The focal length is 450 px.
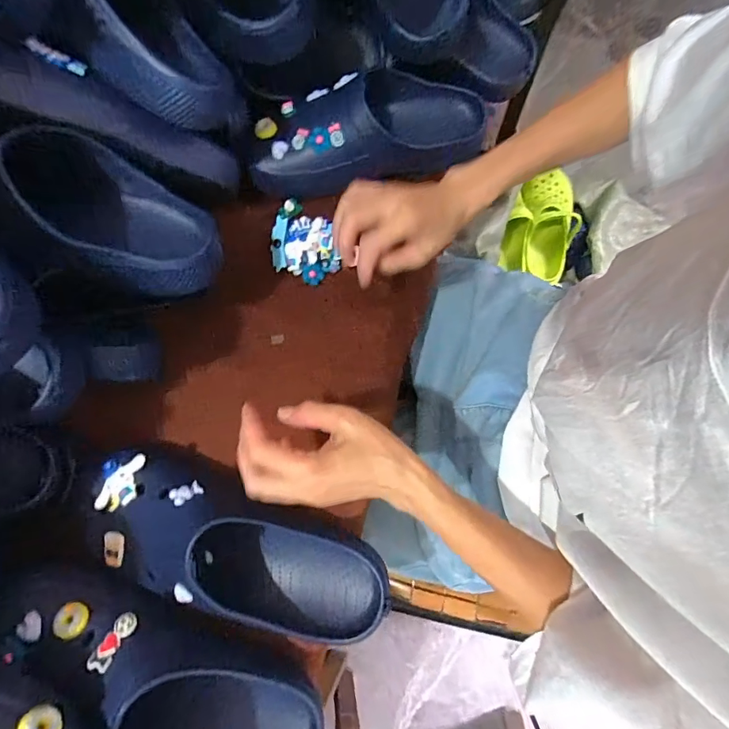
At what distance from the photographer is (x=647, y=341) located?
0.267 meters

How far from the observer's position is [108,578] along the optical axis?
395 millimetres

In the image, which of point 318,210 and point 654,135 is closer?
point 654,135

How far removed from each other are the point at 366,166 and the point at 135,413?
14.51 inches

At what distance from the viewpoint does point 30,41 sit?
36.3 centimetres

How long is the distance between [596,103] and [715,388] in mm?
336

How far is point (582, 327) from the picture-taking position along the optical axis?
1.226 ft

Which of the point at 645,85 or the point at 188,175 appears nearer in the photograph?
the point at 645,85

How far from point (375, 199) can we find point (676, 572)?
336 millimetres

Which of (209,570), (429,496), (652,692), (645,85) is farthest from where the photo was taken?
(209,570)

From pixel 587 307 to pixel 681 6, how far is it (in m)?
1.756

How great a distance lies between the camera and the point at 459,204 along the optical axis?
0.421 m

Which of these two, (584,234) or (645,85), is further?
(584,234)

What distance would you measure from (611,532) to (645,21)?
5.833 feet

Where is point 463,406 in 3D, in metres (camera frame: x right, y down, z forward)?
(0.118, 0.050, 0.537)

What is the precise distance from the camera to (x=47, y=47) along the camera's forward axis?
1.211 feet

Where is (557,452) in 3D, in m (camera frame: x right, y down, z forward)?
(0.134, 0.061, 0.314)

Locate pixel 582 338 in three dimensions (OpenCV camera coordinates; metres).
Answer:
(0.175, -0.021, 0.365)

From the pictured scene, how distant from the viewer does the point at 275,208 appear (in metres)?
0.547

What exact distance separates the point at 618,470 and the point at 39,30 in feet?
1.733

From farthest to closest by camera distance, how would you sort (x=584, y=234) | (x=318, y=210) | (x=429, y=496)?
(x=584, y=234) → (x=318, y=210) → (x=429, y=496)

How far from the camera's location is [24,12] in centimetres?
34.7

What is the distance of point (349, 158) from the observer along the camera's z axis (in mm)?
501
